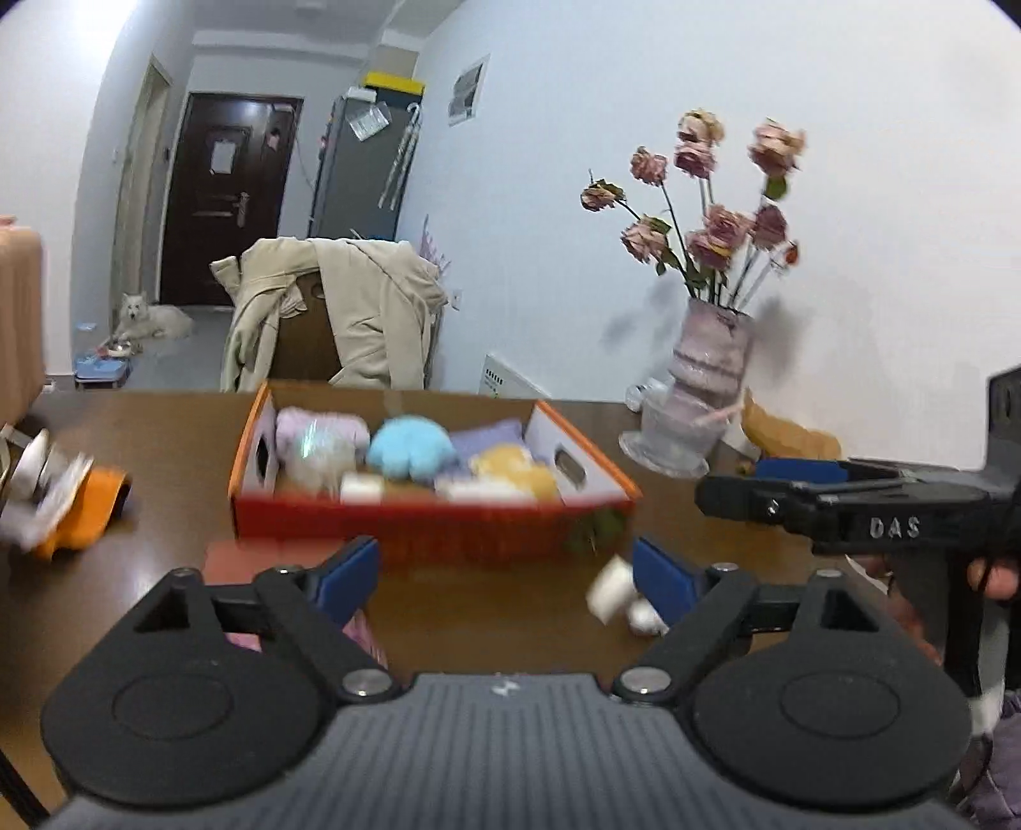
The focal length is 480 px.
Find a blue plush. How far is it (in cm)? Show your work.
Position in the image: (412, 447)
Endpoints: (369, 443), (457, 455)
Apparent size = √((457 - 369)² + (455 - 443)²) = 89 px
Physical size ≈ 9.2 cm
Depth = focal length · physical size / apparent size = 480 · 9.2 / 89 = 49.6 cm
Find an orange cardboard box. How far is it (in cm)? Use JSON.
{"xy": [422, 518], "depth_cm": 32.4}
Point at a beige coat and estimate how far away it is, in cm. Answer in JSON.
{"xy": [345, 313], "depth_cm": 108.1}
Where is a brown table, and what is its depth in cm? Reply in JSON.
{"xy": [160, 441], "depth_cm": 42.1}
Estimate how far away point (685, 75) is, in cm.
84.0
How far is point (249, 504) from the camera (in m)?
0.276
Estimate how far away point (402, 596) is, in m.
0.326
